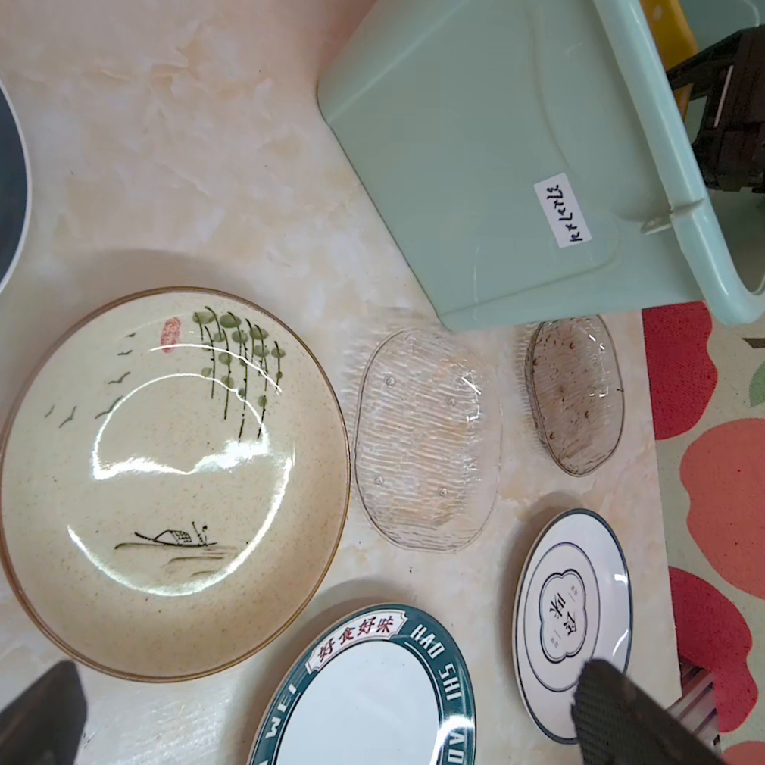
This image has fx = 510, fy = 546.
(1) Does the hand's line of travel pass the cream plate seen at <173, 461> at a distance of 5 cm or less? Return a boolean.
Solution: false
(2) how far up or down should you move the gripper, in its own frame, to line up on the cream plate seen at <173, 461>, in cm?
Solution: down 6.5 cm
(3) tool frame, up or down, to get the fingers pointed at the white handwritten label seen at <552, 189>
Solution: up
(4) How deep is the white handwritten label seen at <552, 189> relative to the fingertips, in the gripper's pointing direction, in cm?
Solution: approx. 22.4 cm
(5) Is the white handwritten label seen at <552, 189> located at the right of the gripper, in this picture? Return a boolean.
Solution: true
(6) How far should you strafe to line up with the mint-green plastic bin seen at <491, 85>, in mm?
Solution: right 85 mm
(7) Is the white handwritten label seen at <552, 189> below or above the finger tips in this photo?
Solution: above
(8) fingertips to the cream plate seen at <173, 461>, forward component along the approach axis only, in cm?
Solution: approx. 16.8 cm
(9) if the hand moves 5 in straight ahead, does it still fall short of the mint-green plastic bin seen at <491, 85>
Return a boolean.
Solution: true
